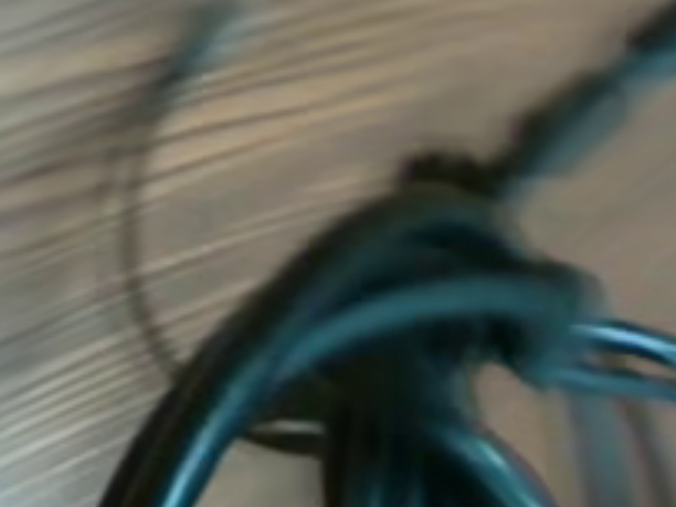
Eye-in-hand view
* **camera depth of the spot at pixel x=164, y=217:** 32 cm
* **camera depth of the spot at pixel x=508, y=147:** 41 cm
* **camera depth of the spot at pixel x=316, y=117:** 35 cm
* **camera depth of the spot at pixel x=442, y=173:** 39 cm
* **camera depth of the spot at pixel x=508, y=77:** 41 cm
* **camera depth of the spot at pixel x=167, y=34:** 31 cm
